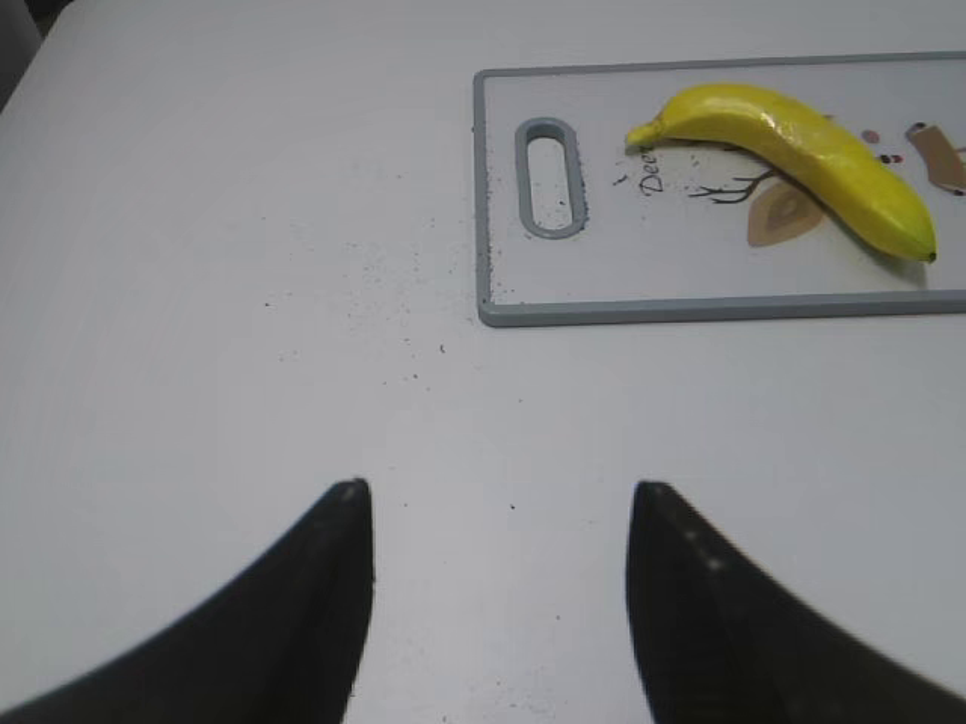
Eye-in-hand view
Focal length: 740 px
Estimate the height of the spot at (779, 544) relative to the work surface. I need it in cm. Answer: It's 0.0 cm up.
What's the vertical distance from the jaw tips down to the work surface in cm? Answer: The drop is 21.2 cm.
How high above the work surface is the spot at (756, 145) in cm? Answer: It's 1.8 cm up.
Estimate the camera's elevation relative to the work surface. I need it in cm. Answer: The camera is at 32.9 cm.
